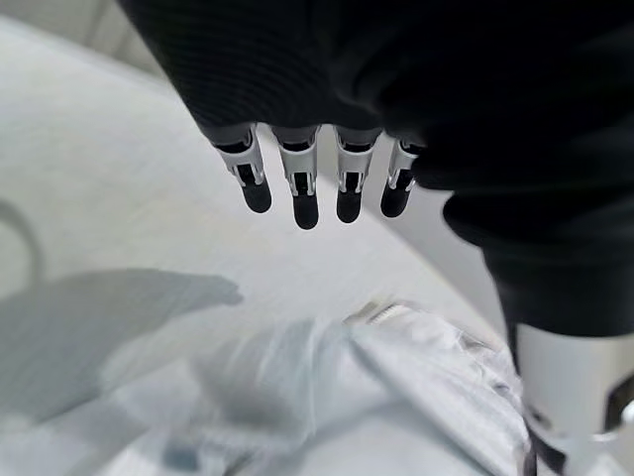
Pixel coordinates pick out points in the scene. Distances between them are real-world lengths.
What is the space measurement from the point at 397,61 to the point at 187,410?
17.0cm

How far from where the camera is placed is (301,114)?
0.253ft

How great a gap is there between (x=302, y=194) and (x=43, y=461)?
155 millimetres

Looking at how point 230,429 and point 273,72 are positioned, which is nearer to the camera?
point 273,72

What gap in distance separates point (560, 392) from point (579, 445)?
0.01m

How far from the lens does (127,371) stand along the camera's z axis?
153mm

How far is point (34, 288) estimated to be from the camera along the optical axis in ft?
0.46

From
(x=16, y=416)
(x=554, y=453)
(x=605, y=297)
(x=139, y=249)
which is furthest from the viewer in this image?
(x=139, y=249)

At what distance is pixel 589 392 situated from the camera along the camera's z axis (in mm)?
58

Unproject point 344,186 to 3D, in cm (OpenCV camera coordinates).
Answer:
(1.0, -3.5, 15.9)

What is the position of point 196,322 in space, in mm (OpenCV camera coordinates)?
(-73, 39, 179)

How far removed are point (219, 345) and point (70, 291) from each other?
76 millimetres

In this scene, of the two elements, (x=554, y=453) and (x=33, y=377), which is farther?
(x=33, y=377)

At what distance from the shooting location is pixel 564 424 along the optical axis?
0.06m

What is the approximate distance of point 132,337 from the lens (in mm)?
159

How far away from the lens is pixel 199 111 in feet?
0.26

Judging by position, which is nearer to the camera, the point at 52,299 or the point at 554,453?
the point at 554,453

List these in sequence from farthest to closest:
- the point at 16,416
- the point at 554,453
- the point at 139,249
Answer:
the point at 139,249, the point at 16,416, the point at 554,453

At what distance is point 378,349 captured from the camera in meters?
0.16

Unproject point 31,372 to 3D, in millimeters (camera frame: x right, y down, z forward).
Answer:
(-124, 49, 131)

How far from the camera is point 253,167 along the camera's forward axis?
137mm

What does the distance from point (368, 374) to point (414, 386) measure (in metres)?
0.02

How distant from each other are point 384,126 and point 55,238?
16.7 cm
